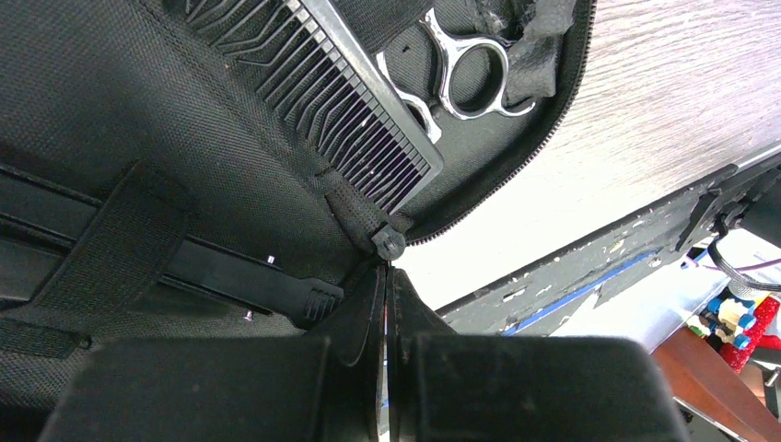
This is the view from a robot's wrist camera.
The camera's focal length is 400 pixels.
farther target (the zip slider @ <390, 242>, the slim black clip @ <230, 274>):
The zip slider.
